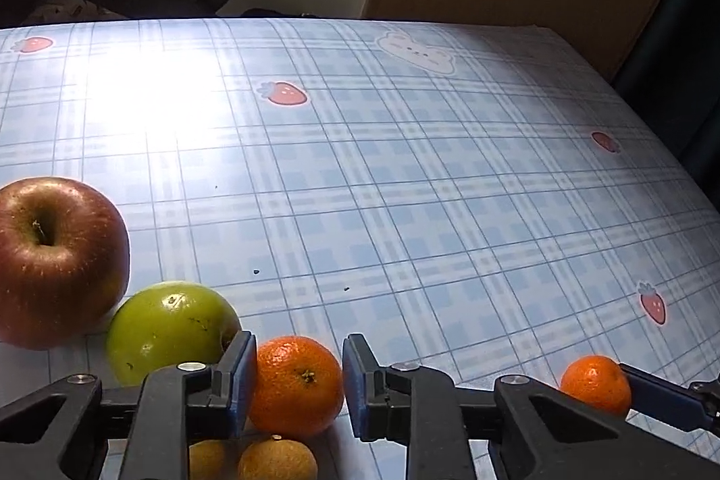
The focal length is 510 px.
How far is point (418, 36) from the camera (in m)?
0.405
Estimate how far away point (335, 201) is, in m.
0.259
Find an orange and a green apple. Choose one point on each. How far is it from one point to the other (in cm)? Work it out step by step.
Orange: at (298, 400), depth ≈ 16.1 cm
Green apple: at (177, 321), depth ≈ 15.6 cm
Difference in the image plane ≈ 4.7 cm
Depth difference = 16.1 − 15.6 = 0.5 cm
Straight-line distance = √(difference in the image plane² + depth difference²) = √(4.7² + 0.5²) = 4.7 cm
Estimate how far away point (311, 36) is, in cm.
36.5
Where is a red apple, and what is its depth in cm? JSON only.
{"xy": [46, 253], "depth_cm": 14.8}
